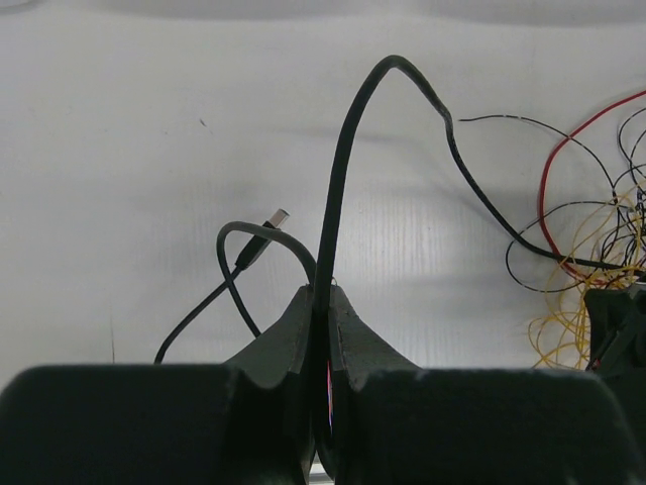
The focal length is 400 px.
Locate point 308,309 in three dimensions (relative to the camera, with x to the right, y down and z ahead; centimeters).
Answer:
(-0.1, 1.7, 11.4)

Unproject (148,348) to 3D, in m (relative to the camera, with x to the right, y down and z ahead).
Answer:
(-0.148, 0.087, 0.359)

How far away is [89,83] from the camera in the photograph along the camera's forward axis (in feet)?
1.13

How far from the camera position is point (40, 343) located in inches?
14.01

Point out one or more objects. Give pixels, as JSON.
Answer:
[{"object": "stiffer black cable", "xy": [344, 161]}]

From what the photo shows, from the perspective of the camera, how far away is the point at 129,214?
1.154ft

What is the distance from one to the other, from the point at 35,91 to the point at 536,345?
0.51 metres

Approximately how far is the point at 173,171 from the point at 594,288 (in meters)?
0.41

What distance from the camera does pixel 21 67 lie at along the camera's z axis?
0.34 meters

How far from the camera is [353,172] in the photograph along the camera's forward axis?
13.96 inches

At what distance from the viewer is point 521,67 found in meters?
0.35

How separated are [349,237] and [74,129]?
26.0 cm

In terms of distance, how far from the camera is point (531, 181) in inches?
14.12

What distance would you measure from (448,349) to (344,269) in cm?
12.4

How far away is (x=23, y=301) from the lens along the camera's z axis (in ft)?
1.16
